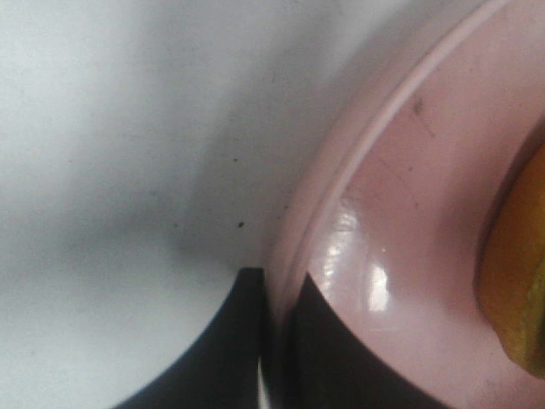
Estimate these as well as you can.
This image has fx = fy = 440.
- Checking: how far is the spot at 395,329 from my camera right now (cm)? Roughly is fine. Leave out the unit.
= 15
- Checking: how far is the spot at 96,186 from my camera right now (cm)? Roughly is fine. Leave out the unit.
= 11
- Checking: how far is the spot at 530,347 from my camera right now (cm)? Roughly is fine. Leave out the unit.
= 14
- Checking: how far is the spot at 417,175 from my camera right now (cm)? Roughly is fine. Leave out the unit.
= 13
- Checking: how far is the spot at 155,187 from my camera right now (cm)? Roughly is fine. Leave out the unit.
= 12
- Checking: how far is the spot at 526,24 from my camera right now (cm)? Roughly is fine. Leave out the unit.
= 12
